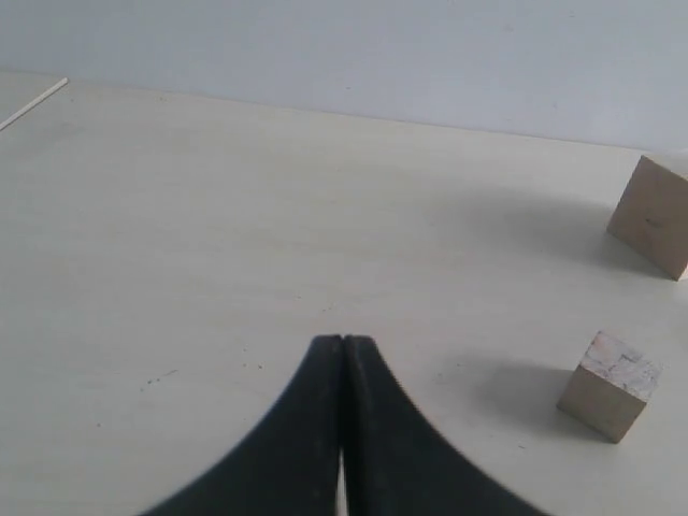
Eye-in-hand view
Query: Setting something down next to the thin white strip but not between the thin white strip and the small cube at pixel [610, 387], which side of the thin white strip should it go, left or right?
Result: Left
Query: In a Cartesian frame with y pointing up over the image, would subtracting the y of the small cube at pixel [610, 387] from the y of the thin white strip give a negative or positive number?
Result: Positive
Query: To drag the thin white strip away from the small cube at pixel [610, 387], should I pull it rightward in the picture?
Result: No
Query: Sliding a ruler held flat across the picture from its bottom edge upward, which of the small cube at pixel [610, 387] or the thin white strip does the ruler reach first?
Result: The small cube
